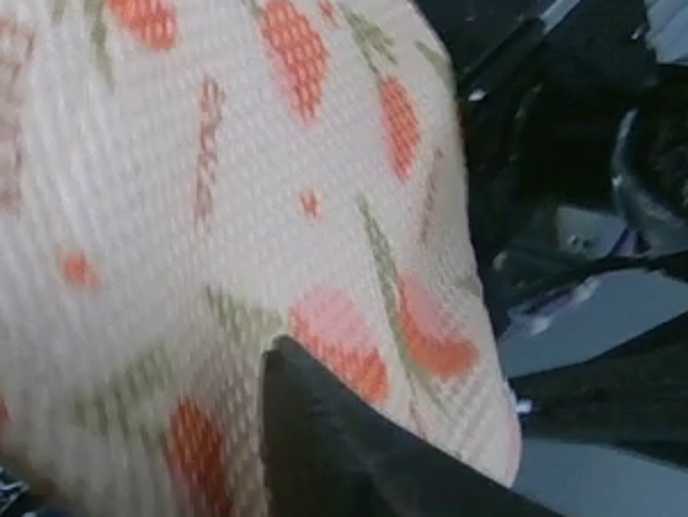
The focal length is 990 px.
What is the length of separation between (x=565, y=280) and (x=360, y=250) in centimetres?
37.5

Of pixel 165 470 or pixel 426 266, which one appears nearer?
pixel 165 470

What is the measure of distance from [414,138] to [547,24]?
1.033 ft

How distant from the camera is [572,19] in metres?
0.511

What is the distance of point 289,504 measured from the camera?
118 millimetres

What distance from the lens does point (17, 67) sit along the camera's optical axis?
107 millimetres

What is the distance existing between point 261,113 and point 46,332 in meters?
0.065

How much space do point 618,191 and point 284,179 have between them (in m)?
0.312

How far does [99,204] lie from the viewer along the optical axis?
118 mm

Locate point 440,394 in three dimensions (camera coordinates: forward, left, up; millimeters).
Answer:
(210, -18, -28)

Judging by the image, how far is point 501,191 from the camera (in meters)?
0.496

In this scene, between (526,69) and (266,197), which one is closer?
(266,197)

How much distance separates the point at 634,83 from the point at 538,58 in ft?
0.151

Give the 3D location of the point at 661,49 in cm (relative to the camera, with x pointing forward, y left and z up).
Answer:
(57.7, -16.9, 11.4)

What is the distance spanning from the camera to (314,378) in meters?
0.120

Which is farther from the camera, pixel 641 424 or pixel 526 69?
pixel 526 69

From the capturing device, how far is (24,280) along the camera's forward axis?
0.106 meters

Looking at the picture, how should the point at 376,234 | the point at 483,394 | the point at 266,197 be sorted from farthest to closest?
1. the point at 483,394
2. the point at 376,234
3. the point at 266,197

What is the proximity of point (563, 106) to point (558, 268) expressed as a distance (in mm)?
99

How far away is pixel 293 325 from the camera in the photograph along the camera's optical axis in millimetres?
165

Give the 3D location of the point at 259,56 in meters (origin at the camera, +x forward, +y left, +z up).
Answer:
(0.163, 0.014, 0.033)

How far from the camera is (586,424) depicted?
0.751 ft

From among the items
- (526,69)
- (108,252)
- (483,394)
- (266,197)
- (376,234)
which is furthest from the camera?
(526,69)
